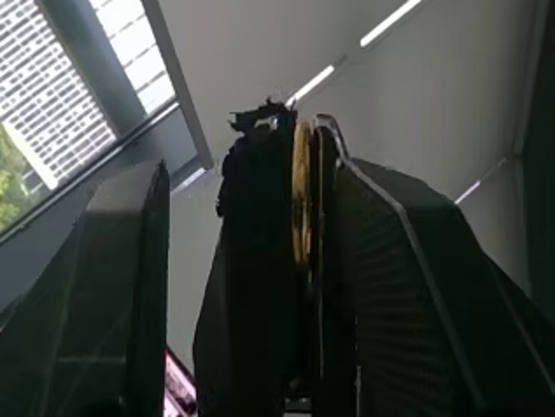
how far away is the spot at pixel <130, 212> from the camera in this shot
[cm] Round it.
approx. 8 cm
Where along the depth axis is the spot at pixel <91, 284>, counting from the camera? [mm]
approx. 69 mm
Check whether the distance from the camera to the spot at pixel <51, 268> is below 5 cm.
no
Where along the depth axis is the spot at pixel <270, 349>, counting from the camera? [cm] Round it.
approx. 10 cm
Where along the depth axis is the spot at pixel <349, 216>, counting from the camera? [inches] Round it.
approx. 4 in
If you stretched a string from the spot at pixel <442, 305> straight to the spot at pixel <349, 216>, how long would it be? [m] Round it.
approx. 0.03 m
